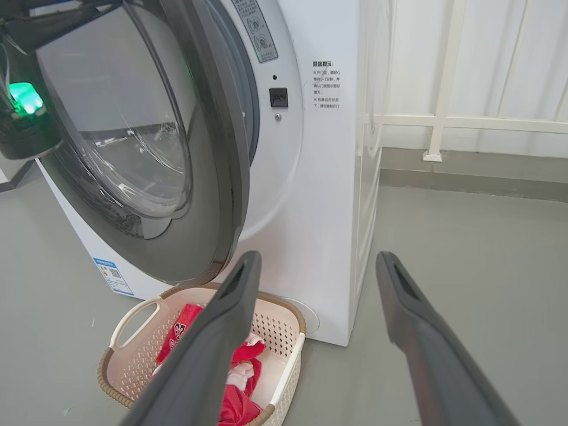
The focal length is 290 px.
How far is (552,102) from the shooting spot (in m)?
0.929

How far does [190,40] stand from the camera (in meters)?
0.195

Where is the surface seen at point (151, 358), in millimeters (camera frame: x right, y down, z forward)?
(-229, 251, 511)

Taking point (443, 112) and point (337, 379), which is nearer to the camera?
point (337, 379)

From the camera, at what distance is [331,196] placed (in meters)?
0.369

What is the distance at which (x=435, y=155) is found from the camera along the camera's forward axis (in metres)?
1.070

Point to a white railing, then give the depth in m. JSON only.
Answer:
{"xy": [522, 125], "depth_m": 0.917}

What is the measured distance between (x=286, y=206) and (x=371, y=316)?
0.356 metres

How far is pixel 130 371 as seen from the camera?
0.472 m

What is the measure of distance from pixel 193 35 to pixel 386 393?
55.2cm

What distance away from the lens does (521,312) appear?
0.561m

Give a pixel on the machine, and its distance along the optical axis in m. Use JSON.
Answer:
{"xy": [321, 207], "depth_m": 0.383}

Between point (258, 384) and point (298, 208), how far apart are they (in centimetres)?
32.6

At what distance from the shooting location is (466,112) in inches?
41.49

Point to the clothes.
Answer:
[181,328]

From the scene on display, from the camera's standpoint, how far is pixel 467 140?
1120mm

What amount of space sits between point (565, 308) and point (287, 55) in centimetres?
74.0

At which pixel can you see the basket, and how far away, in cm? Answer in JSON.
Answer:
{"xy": [109, 367], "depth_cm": 44.4}

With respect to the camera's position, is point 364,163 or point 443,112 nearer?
point 364,163

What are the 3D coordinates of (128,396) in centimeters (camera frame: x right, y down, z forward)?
(-23.7, 28.1, 45.0)

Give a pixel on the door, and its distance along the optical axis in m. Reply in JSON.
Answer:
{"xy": [215, 178], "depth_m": 0.248}

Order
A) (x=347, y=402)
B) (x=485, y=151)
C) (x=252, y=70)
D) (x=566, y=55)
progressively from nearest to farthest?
(x=252, y=70)
(x=347, y=402)
(x=566, y=55)
(x=485, y=151)
